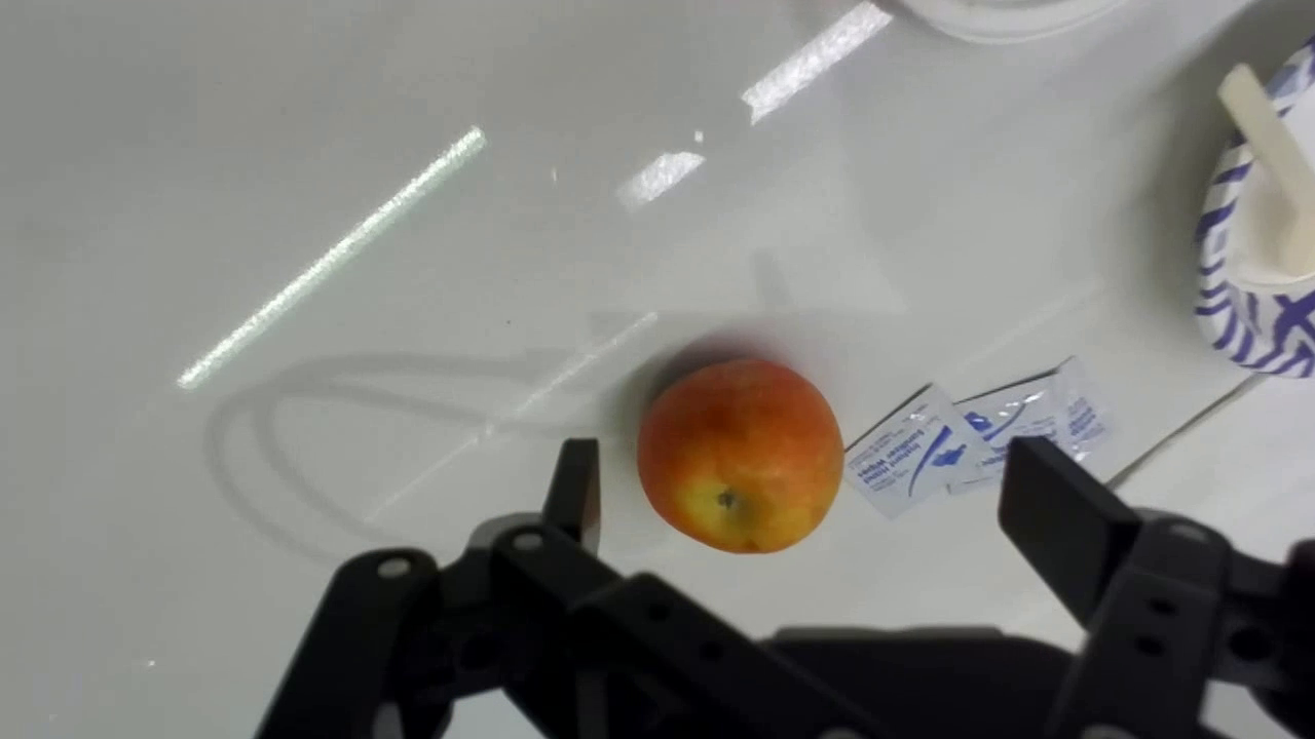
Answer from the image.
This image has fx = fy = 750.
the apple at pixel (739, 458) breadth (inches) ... 3
